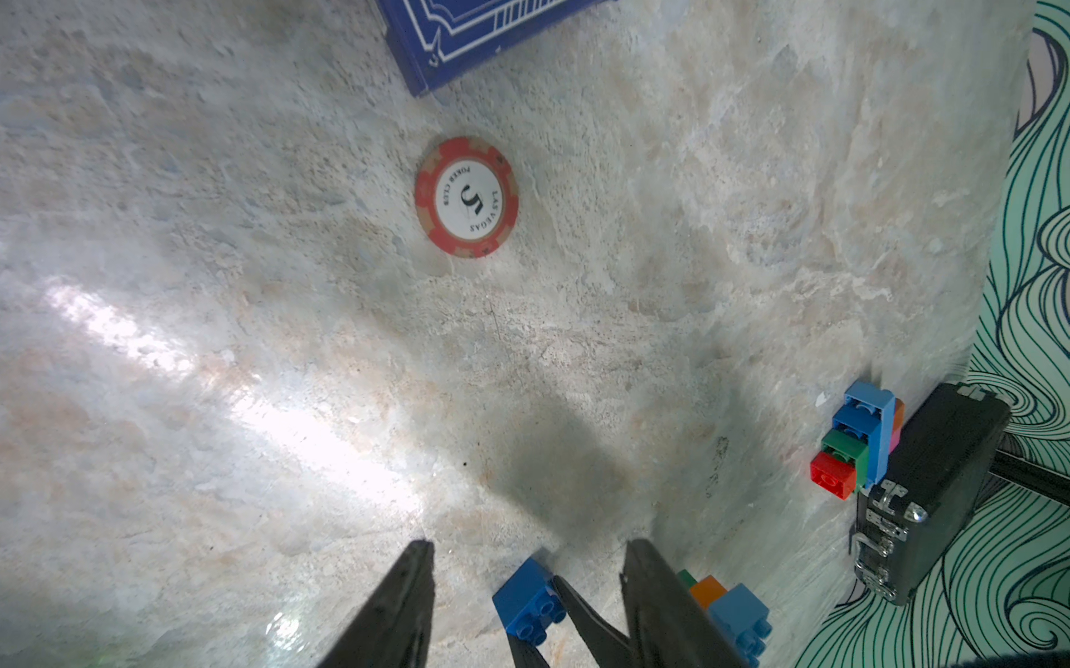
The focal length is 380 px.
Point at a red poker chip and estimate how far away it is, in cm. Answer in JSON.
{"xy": [466, 182], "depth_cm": 13.7}
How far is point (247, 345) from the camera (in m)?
0.124
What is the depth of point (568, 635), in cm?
27.3
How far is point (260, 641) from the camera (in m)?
0.159
